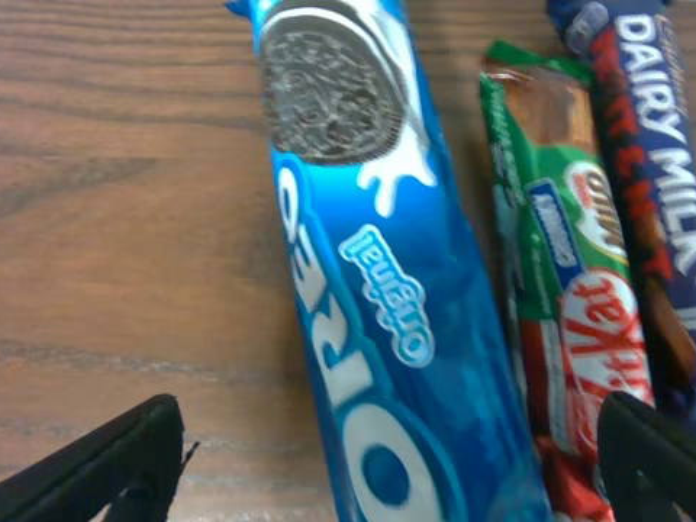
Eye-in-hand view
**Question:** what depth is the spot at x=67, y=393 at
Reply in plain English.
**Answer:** The estimated depth of the spot at x=67, y=393 from the camera is 0.138 meters.

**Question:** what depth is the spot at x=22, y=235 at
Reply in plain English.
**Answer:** The estimated depth of the spot at x=22, y=235 from the camera is 0.149 meters.

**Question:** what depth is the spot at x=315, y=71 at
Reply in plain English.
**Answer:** The estimated depth of the spot at x=315, y=71 from the camera is 0.112 meters.

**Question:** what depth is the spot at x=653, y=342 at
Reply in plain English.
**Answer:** The estimated depth of the spot at x=653, y=342 from the camera is 0.112 meters.

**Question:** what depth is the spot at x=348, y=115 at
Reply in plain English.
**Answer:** The estimated depth of the spot at x=348, y=115 from the camera is 0.108 meters.

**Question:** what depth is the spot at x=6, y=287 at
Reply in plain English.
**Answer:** The estimated depth of the spot at x=6, y=287 from the camera is 0.145 meters.

